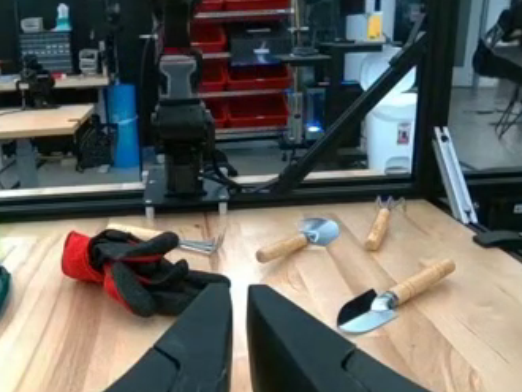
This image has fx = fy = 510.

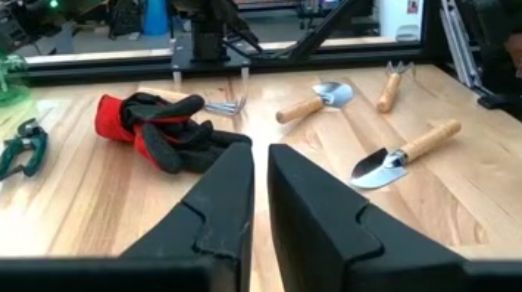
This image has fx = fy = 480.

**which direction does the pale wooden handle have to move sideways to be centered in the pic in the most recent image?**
left

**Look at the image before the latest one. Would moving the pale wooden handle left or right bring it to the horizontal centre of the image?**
left

